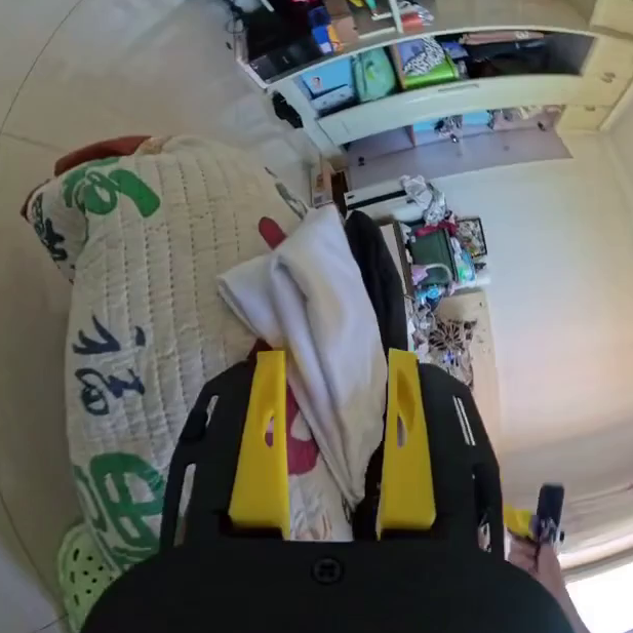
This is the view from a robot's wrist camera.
- I want the one farther from the camera, the point at <435, 472> or the point at <471, 210>.
a) the point at <435, 472>
b) the point at <471, 210>
- b)
- Which of the point at <509, 236> or the point at <304, 592> is the shorter distance from the camera?
a) the point at <509, 236>
b) the point at <304, 592>
- b)
- How far from the camera would you say the point at <542, 312> is?
a) 5 ft
b) 7 ft
- b)
- The point at <506, 431> is how far from the camera?
a) 7 ft
b) 2 ft
c) 3 ft
d) 14 ft
- a)
- What is the Euclidean distance between the point at <509, 236> and the point at <258, 505>?
a) 9 ft
b) 6 ft
- a)
